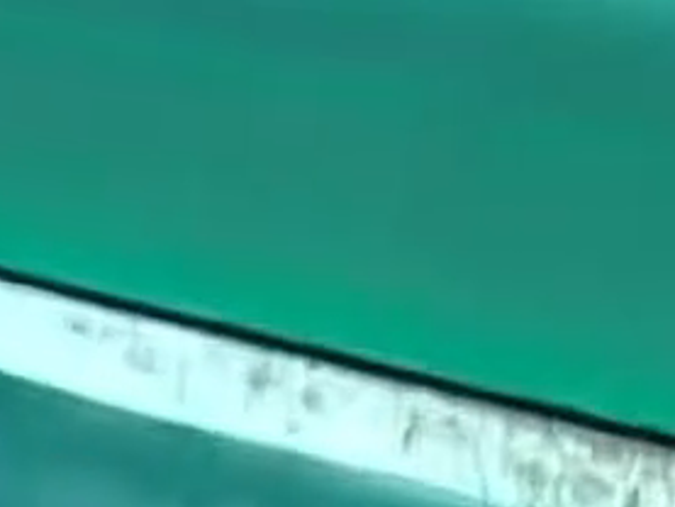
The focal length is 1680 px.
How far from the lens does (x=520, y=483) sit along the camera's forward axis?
0.498 meters

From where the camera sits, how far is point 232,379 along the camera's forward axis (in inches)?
20.77

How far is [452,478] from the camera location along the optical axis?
0.501m

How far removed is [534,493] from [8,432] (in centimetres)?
16.1

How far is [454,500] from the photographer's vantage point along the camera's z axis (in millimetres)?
494

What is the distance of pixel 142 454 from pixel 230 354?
4.5 centimetres

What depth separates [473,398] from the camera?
0.518 m

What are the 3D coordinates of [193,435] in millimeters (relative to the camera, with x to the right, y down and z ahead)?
(-44, 55, 515)

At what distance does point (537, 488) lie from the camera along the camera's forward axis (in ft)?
1.633

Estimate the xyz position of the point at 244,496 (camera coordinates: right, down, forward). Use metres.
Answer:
(-0.027, 0.071, 0.497)

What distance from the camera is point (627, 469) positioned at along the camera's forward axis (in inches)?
19.71

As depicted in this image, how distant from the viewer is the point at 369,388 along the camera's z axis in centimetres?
52.0

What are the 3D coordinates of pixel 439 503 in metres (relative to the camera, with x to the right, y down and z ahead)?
(0.030, 0.073, 0.491)

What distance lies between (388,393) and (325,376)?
0.069ft

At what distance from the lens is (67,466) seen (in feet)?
1.666
